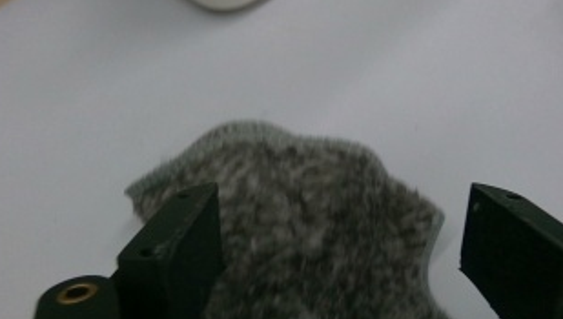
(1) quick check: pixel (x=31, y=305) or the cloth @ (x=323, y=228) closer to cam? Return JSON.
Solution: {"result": "cloth @ (x=323, y=228)"}
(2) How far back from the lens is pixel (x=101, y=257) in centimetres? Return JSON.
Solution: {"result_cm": 19.8}
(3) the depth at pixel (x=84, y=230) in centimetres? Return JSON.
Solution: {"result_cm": 20.9}
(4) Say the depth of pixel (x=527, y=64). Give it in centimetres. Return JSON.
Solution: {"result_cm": 20.6}
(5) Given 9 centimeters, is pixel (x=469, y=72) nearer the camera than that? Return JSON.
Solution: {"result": false}
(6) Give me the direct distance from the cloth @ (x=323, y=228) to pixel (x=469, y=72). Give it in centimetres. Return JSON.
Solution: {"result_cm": 12.3}
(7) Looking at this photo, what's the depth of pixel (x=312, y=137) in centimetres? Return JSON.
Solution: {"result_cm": 20.6}
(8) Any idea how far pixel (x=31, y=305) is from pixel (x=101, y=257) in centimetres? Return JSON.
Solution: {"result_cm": 3.8}
